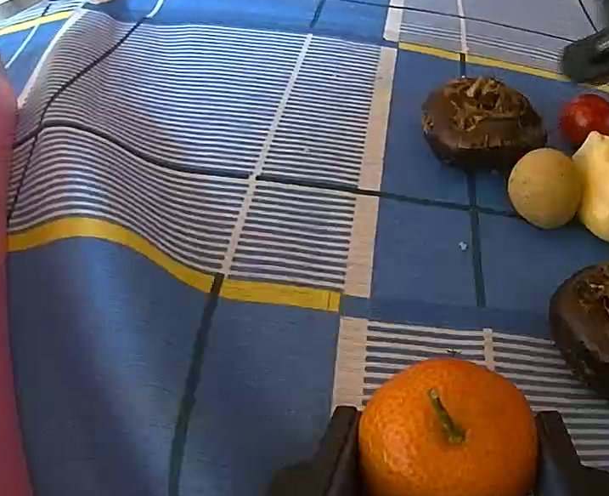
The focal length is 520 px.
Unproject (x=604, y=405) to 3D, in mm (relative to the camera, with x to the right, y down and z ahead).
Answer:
(83, 45, 125)

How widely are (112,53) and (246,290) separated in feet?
0.50

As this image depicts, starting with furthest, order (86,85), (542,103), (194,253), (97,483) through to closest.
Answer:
(542,103) > (86,85) > (194,253) > (97,483)

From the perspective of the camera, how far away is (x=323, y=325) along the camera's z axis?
144mm

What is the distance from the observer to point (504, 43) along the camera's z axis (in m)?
0.26

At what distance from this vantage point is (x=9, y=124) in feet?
0.63

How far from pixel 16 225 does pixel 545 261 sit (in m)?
0.18

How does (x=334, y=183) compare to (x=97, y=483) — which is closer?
(x=97, y=483)

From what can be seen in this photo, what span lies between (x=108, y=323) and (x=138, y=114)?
96 mm

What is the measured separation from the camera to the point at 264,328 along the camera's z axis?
14.3 cm

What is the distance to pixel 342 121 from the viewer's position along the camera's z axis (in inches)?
8.17

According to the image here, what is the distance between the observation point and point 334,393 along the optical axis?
130mm

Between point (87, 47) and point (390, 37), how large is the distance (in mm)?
155

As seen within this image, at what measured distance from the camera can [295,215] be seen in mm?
172

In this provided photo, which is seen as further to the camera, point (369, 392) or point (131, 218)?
point (131, 218)

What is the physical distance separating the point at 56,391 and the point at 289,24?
0.685ft

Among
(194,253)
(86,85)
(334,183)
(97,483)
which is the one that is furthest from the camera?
(86,85)

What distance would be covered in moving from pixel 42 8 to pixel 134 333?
26.9 cm

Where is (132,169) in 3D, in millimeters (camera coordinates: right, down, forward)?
(-62, -28, 178)

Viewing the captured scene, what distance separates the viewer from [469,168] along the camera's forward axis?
187mm

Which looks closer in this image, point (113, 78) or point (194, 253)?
point (194, 253)

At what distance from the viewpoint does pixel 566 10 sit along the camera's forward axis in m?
0.30

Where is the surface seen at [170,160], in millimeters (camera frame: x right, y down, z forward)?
(-51, -32, 187)
